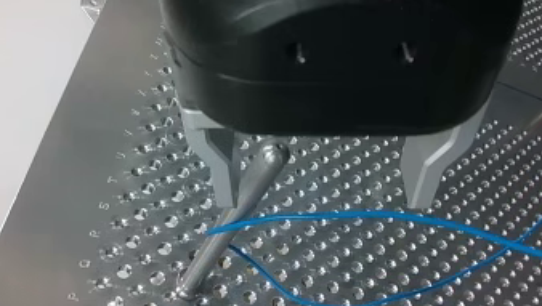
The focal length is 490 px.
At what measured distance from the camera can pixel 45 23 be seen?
1.254 ft

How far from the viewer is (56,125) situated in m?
0.336

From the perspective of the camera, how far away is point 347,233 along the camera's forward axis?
373 millimetres

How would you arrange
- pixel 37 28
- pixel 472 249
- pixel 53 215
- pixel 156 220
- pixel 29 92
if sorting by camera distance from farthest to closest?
pixel 472 249, pixel 37 28, pixel 29 92, pixel 156 220, pixel 53 215

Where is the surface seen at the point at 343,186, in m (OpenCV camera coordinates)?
(0.060, 0.028, 0.400)

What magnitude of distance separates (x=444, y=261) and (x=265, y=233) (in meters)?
0.156

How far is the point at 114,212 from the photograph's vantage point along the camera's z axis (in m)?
0.316

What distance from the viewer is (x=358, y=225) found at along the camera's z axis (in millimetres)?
380

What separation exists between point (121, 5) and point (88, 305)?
0.252m

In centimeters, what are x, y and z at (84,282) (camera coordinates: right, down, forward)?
(-10.9, 7.6, 28.6)

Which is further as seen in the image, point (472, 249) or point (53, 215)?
point (472, 249)

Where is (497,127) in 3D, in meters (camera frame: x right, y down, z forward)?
(0.244, -0.028, 0.520)

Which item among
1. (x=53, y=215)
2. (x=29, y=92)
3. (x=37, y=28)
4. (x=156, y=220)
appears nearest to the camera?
(x=53, y=215)

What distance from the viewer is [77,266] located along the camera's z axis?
0.290m

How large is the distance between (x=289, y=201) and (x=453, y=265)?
147 mm

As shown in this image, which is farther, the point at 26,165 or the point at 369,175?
the point at 369,175

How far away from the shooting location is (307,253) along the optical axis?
35.1cm

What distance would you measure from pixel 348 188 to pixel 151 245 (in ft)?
0.547

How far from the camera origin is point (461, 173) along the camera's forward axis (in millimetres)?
457

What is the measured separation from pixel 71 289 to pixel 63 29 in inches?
8.13

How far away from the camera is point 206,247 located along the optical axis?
25.5 cm

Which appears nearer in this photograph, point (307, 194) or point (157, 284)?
point (157, 284)

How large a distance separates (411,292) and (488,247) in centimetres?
10.8
